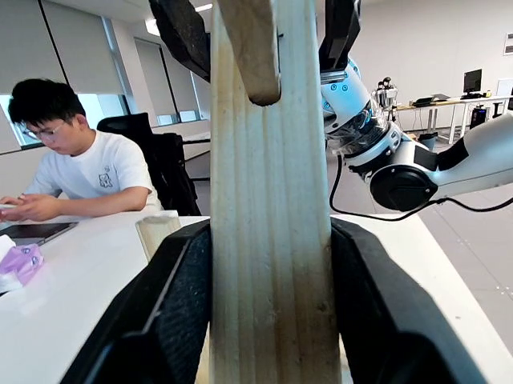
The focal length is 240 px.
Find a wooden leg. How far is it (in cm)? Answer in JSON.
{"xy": [275, 335], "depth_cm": 7.5}
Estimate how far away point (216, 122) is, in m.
0.089
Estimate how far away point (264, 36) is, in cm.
6.4
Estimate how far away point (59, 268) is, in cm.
62.2
